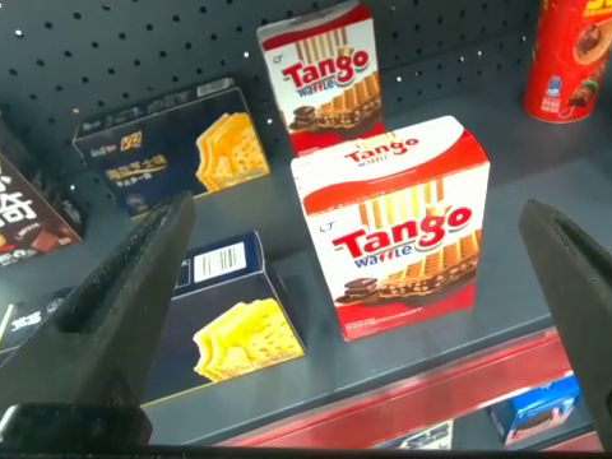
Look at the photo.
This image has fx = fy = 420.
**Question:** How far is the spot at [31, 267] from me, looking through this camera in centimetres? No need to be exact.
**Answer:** 44

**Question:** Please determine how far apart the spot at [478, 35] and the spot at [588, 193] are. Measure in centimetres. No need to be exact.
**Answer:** 21

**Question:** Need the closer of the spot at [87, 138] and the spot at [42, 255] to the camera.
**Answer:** spot at [87, 138]

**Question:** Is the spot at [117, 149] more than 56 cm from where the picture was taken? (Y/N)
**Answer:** N.

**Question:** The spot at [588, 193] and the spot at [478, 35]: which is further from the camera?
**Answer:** spot at [478, 35]

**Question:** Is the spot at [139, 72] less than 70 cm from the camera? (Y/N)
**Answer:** Y.

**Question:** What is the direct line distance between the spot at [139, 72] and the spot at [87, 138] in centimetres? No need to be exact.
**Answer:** 8

